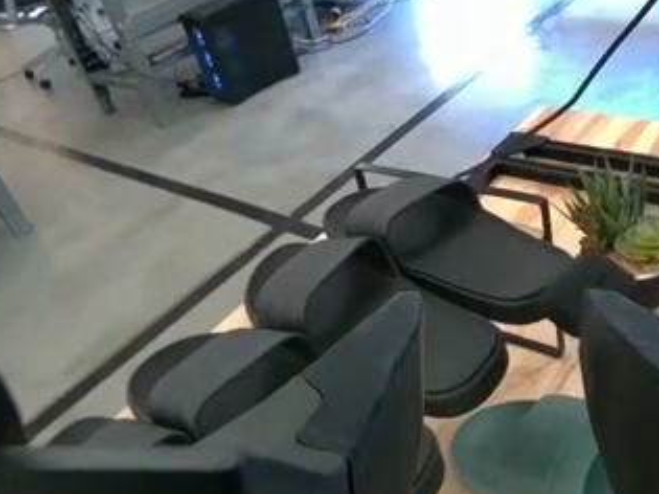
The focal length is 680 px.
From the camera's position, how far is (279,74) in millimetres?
3664

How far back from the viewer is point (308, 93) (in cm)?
345.4

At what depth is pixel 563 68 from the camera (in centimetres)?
290.3

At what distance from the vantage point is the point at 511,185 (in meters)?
0.877

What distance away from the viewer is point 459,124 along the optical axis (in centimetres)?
275.0

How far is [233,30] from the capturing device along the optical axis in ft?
11.450

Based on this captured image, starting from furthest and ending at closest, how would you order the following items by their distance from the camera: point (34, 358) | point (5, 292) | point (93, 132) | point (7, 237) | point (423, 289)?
point (93, 132) > point (7, 237) > point (5, 292) > point (34, 358) > point (423, 289)

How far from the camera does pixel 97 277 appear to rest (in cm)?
256.1

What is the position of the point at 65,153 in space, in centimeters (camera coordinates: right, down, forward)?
(-129.2, -47.4, 361.1)

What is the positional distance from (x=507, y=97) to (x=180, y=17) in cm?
172.2

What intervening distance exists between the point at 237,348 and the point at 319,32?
148.16 inches

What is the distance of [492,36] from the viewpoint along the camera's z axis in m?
3.419

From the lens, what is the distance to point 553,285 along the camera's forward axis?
0.454 meters

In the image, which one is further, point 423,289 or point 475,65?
point 475,65

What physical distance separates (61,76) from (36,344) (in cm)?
293.3

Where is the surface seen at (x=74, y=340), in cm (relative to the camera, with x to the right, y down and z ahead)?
(-77.8, 28.4, 228.9)

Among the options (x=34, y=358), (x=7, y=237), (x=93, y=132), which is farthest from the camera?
(x=93, y=132)

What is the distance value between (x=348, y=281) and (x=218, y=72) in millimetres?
3220

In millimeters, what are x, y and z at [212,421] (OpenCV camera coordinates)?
(-67, 103, 429)

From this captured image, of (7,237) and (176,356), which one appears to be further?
(7,237)

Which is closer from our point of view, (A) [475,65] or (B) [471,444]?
(B) [471,444]

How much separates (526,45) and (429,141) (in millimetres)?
976

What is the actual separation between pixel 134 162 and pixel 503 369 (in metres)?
3.078
